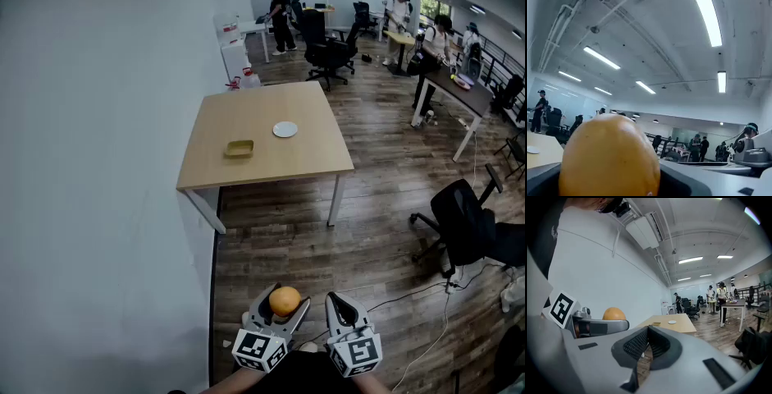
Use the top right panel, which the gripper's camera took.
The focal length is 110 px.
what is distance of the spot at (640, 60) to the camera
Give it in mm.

4024 mm

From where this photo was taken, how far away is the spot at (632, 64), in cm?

434.3 cm

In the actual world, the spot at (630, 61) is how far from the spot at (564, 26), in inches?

107.1 in

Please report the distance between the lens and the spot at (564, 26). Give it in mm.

1551 mm

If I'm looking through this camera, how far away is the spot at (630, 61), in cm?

415.9 cm

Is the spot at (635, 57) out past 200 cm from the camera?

yes

